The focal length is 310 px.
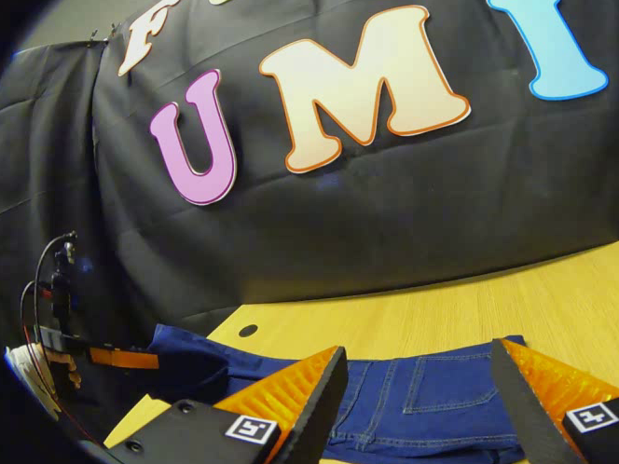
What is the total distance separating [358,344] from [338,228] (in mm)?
260

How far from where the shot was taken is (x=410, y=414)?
0.896 ft

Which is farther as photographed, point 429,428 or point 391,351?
point 391,351

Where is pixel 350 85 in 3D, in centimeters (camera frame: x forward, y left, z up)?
(48.7, -5.7, 30.6)

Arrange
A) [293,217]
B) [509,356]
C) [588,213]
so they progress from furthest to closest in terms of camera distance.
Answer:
[293,217] > [588,213] > [509,356]

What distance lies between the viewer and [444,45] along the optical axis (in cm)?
39.4

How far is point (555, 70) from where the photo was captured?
12.09 inches

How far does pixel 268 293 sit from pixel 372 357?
1.319 ft

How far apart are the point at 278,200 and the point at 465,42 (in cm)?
51.2

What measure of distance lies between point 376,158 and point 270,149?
0.727 ft

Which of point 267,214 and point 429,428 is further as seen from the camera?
point 267,214

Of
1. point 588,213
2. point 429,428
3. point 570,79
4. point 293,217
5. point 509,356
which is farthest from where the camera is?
point 293,217

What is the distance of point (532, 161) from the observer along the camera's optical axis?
0.39 m

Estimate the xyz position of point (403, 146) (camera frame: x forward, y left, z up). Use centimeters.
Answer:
(48.4, -15.8, 17.2)

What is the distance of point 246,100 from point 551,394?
2.249 ft

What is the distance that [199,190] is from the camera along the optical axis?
697 millimetres

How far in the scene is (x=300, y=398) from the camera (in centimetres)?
10.4

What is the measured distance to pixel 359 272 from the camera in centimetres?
64.1

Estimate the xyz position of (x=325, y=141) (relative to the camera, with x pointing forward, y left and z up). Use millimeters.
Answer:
(538, -23, 192)

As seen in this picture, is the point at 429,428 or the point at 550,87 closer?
the point at 429,428

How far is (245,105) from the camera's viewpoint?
0.59 m

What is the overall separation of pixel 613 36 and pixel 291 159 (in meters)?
0.73

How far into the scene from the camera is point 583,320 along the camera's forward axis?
0.27 metres
